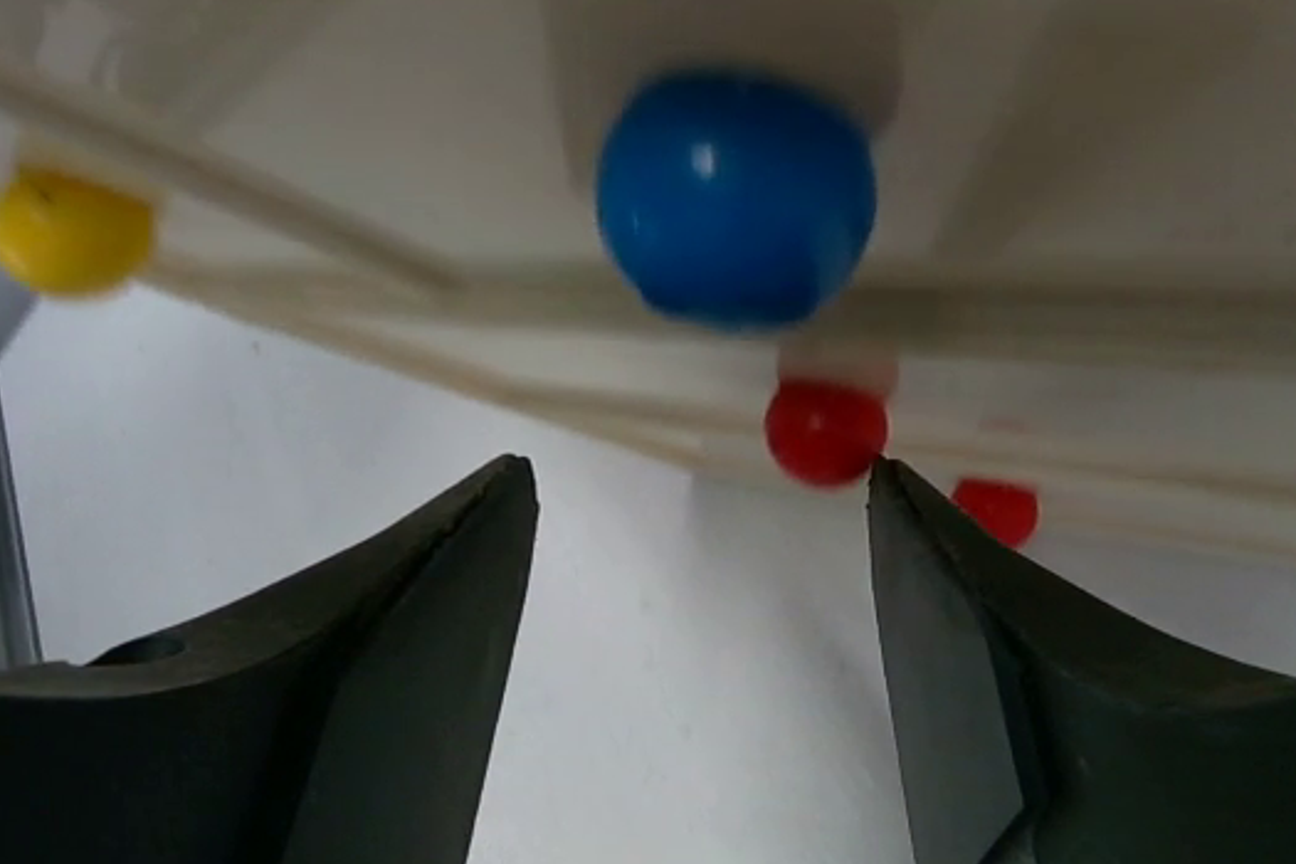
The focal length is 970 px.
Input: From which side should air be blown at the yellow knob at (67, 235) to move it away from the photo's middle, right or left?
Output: right
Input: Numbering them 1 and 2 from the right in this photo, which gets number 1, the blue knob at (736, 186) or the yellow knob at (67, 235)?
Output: the blue knob
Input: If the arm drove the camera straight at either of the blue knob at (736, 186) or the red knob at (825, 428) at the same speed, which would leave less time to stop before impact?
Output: the blue knob
